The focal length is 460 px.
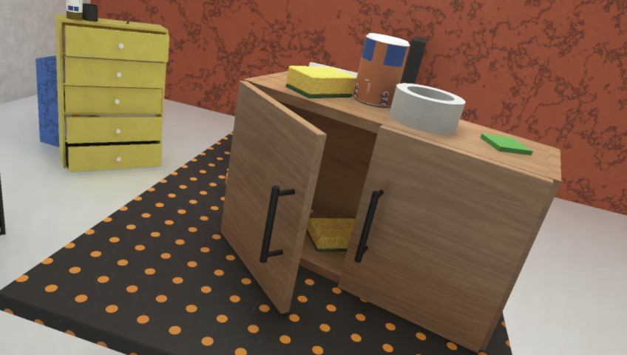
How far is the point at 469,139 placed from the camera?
70.4 centimetres

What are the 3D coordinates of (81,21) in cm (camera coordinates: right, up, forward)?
(-123.6, 83.4, 245.5)

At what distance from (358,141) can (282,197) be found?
0.289 metres

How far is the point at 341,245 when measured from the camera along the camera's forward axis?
2.845 ft

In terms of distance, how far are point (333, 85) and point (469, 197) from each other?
285 mm

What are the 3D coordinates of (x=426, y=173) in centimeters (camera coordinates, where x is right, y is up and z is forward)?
(16.3, 0.6, 66.5)

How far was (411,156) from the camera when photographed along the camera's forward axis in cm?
66.7

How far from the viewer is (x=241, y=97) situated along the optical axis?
763 mm

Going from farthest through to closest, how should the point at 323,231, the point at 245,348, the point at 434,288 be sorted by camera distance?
the point at 323,231, the point at 434,288, the point at 245,348

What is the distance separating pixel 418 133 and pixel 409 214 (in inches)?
4.78

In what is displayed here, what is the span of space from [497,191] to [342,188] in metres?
0.379

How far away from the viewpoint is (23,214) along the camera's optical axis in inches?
87.93

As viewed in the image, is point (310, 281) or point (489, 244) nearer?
point (489, 244)

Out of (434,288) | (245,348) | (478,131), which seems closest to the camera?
(245,348)

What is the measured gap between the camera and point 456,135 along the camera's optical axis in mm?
710

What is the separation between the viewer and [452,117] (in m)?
0.693

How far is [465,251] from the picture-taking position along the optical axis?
0.672 m

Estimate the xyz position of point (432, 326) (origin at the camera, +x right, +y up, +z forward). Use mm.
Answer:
(190, -237, 732)

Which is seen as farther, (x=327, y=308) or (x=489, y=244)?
(x=327, y=308)

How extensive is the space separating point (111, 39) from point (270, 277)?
7.294ft

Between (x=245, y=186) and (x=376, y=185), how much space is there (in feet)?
0.735

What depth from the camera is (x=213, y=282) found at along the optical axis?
0.748 m
